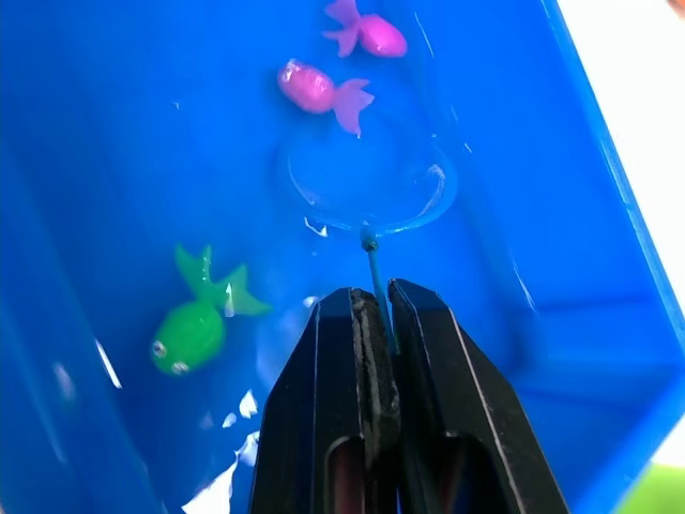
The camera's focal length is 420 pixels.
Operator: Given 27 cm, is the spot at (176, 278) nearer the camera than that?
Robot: Yes.
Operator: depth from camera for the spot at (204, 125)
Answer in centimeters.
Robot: Roughly 14.9 cm.
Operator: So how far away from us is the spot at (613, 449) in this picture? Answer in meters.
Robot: Roughly 0.118 m.
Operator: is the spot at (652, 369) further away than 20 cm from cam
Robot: No.
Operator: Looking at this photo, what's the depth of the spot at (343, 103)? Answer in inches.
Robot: Roughly 6.6 in.
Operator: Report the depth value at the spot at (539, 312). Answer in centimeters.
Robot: Roughly 17.8 cm.
